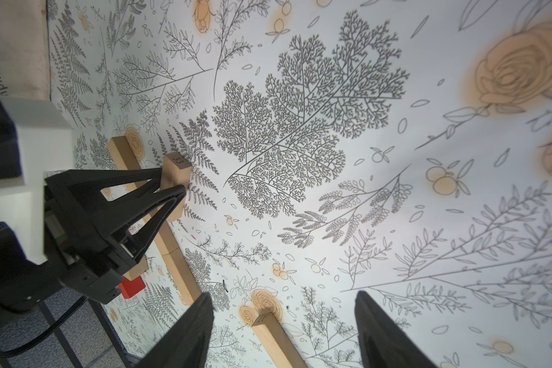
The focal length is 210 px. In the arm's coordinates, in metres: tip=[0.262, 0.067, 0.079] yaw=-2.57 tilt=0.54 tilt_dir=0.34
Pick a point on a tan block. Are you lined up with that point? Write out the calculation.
Tan block: pixel (266, 327)
Where the gripper would land: (331, 227)
Gap right in the image ≈ -0.053 m
Gap up in the image ≈ -0.117 m
Image right, in the arm's axes = (cos(yaw), sin(yaw)) = (cos(-2.57), sin(-2.57)) = (-0.841, -0.541)
Image up, in the arm's axes = (-sin(yaw), cos(yaw)) = (0.541, -0.841)
Move = gap right * image right + gap up * image up = -0.053 * (-0.841, -0.541) + (-0.117) * (0.541, -0.841) = (-0.019, 0.127) m
Goal = tip + move = (0.262, 0.067) + (-0.019, 0.127) = (0.243, 0.194) m
Length of the move = sqrt((-0.019)^2 + 0.127^2) = 0.128 m
Lined up (within 0.02 m)? 0.128 >= 0.02, so no
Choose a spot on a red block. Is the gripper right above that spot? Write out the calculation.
Red block: pixel (133, 286)
Where the gripper would land: (331, 227)
Gap right in the image ≈ -0.341 m
Gap up in the image ≈ -0.207 m
Image right, in the arm's axes = (cos(yaw), sin(yaw)) = (cos(-2.57), sin(-2.57)) = (-0.841, -0.541)
Image up, in the arm's axes = (-sin(yaw), cos(yaw)) = (0.541, -0.841)
Move = gap right * image right + gap up * image up = -0.341 * (-0.841, -0.541) + (-0.207) * (0.541, -0.841) = (0.175, 0.359) m
Goal = tip + move = (0.262, 0.067) + (0.175, 0.359) = (0.437, 0.426) m
Length of the move = sqrt(0.175^2 + 0.359^2) = 0.399 m
Lined up (within 0.02 m)? 0.399 >= 0.02, so no
